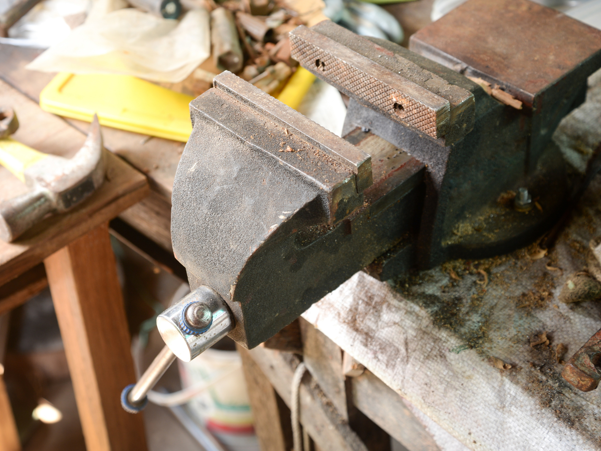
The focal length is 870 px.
**Question:** Which of the two, the rusty metal tool near (x=381, y=160) or the crumpled paper near (x=132, y=46), is further from the camera?
**Answer:** It would be the crumpled paper.

**Question:** From the crumpled paper near (x=132, y=46), how far is the rusty metal tool near (x=381, y=160)? A rough figure will do.
**Answer:** That's roughly 0.31 m.

